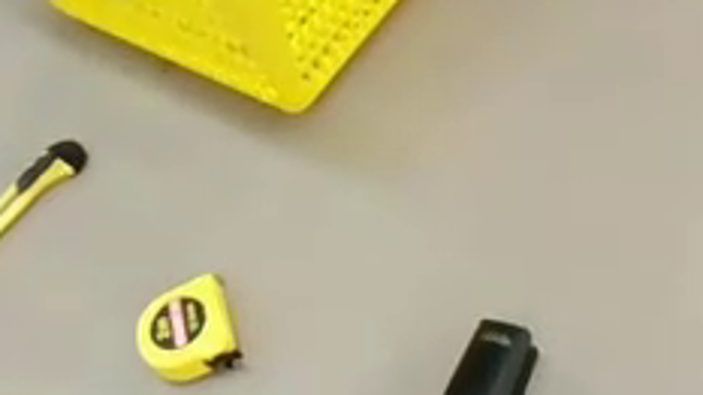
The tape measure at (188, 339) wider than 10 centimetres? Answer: no
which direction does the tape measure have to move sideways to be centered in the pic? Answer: right
